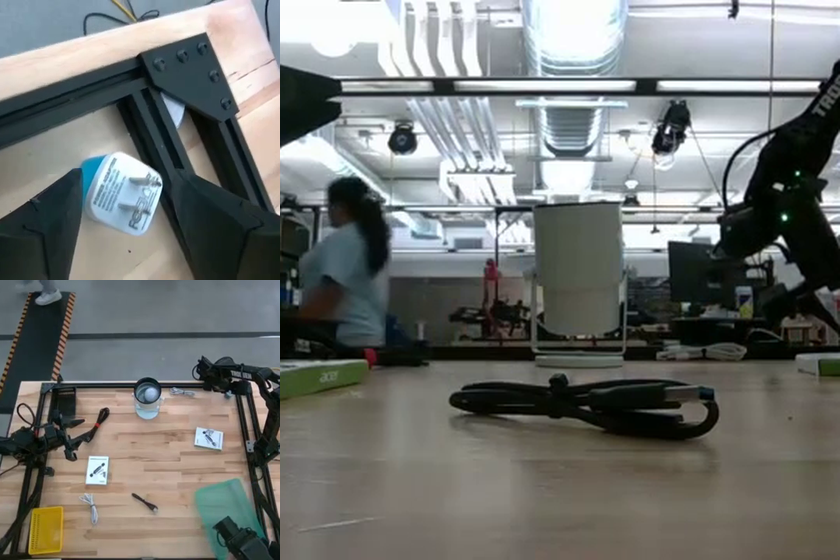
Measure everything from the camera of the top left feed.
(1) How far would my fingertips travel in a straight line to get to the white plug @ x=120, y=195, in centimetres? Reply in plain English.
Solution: Estimated at 0.8 cm.
